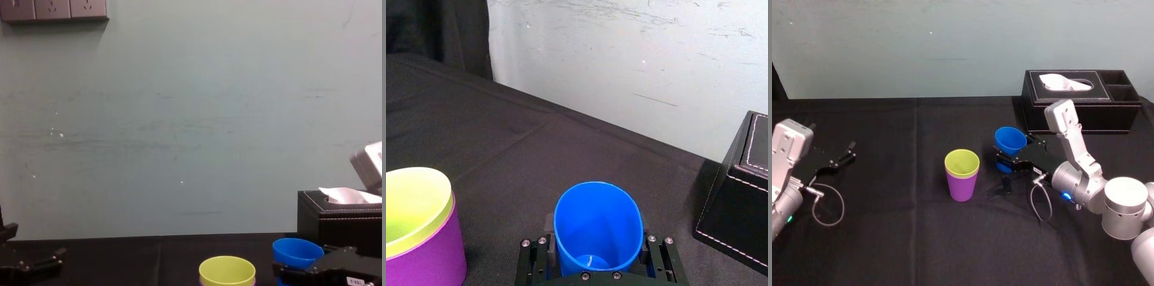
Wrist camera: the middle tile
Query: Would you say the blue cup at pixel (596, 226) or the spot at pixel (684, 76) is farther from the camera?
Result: the spot at pixel (684, 76)
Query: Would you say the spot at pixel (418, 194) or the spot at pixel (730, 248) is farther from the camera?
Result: the spot at pixel (730, 248)
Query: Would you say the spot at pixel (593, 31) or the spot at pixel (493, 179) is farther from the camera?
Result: the spot at pixel (593, 31)
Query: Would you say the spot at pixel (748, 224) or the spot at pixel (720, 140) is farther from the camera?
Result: the spot at pixel (720, 140)
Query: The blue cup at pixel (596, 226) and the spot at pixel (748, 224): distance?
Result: 12.8 centimeters
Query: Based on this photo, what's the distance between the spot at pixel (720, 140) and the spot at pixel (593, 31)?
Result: 42.4 centimeters
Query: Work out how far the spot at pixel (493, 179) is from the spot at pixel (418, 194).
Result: 12.1 centimeters
